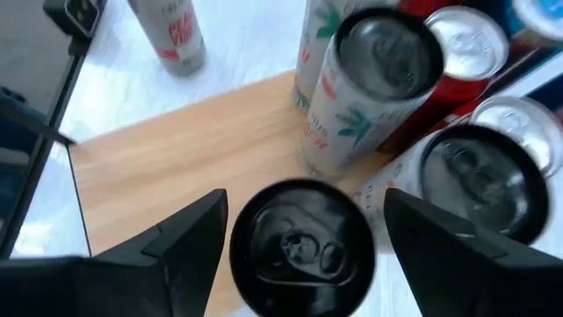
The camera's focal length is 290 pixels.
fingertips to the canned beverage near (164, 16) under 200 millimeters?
no
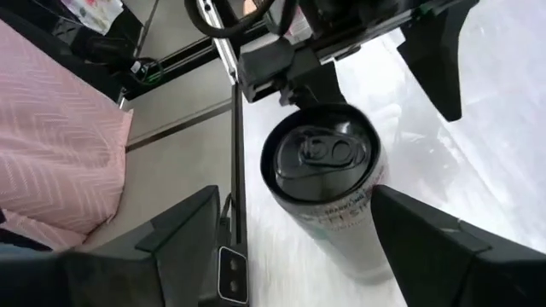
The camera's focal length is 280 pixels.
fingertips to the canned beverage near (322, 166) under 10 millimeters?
no
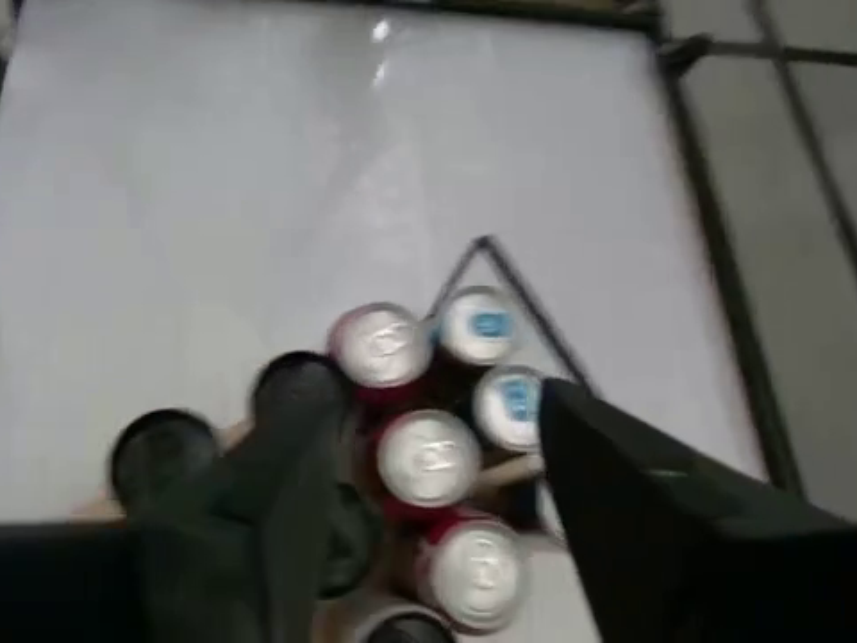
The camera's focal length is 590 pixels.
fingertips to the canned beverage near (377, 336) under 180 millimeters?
no
